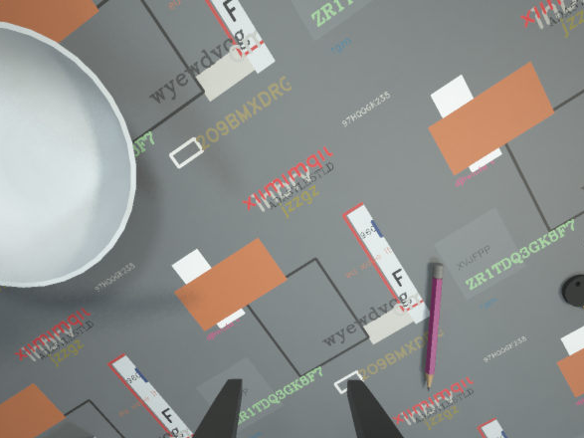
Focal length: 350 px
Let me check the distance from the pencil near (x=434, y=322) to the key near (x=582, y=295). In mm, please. 114 mm.
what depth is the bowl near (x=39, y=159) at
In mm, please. 236 mm.
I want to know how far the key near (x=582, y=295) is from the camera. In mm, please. 271 mm.
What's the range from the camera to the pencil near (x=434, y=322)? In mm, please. 268 mm.
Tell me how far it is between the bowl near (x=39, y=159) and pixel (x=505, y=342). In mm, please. 372 mm.
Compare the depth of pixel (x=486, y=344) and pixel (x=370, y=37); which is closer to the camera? Pixel (x=370, y=37).
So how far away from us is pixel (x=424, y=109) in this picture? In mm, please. 242 mm.
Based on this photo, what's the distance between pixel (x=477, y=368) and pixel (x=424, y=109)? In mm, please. 209 mm.
